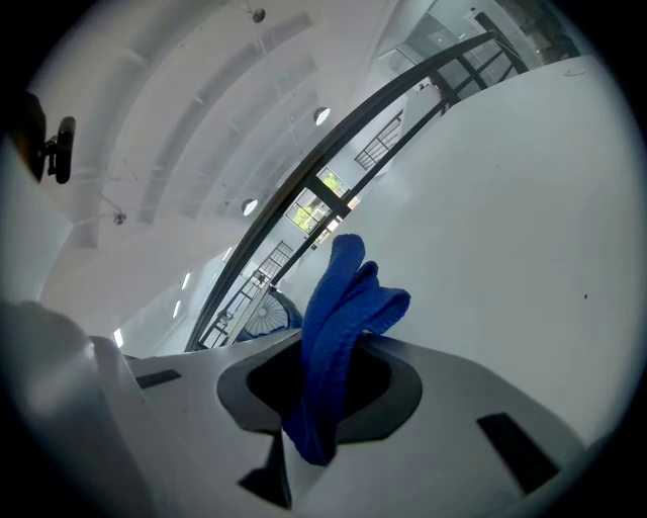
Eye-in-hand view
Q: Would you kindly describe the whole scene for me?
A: This is a tilted, wide-angle view inside a bright building with white walls and a high, pale ceiling with round lights. A dark railing runs diagonally across the view, with windows showing greenery beyond it. In the foreground, a piece of fabric stands up at the gripper, beside a large, plain white surface.
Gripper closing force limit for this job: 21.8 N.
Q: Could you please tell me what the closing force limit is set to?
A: 21.8 N
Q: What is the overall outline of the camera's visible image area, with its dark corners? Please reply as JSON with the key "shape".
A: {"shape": "round"}
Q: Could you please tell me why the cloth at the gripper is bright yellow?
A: The cloth at the gripper is actually blue, not yellow.
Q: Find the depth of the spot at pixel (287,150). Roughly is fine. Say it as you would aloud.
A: sixteen feet
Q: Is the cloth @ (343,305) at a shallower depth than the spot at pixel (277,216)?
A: yes
